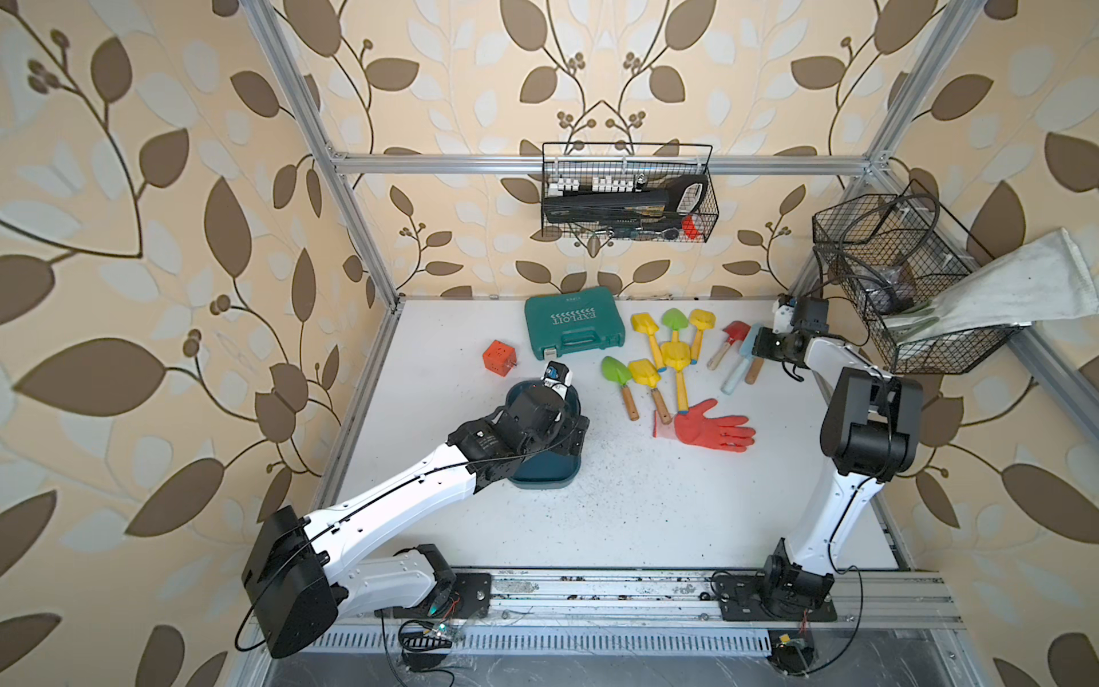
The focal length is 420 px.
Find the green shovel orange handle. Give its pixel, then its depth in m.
(673, 319), 1.172 m
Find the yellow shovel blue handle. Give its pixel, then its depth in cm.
(641, 323), 115.1 cm
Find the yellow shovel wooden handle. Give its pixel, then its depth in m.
(702, 320), 1.155 m
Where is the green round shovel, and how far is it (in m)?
(612, 368), 1.059 m
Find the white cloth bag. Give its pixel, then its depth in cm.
(1035, 282), 58.5 cm
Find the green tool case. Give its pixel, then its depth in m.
(580, 319), 1.114 m
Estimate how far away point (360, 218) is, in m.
1.049
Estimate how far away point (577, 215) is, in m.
0.852
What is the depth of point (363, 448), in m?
0.961
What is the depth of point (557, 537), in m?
0.825
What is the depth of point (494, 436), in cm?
56.4
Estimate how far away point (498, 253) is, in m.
1.143
